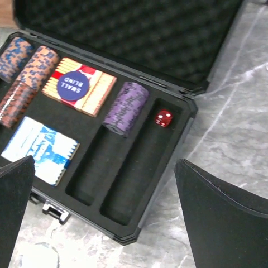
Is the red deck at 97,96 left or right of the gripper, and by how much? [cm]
1.6 centimeters to the left
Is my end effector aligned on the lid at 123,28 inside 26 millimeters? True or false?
false
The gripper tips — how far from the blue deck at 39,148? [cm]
20.1 centimeters
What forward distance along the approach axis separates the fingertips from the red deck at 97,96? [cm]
17.7 centimeters
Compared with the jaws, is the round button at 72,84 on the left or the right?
left
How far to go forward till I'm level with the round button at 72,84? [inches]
7.7 inches
